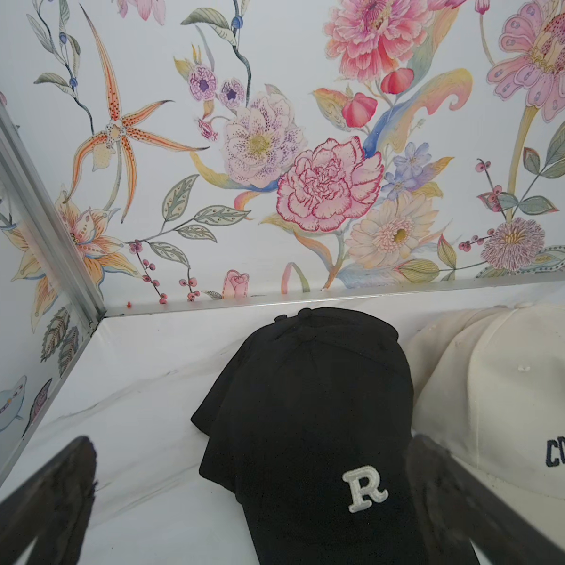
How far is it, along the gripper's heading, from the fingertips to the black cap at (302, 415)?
107mm from the fingertips.

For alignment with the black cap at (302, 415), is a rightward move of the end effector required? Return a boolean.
True

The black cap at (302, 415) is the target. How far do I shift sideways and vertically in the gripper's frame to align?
You'd move 37mm right and 108mm down.

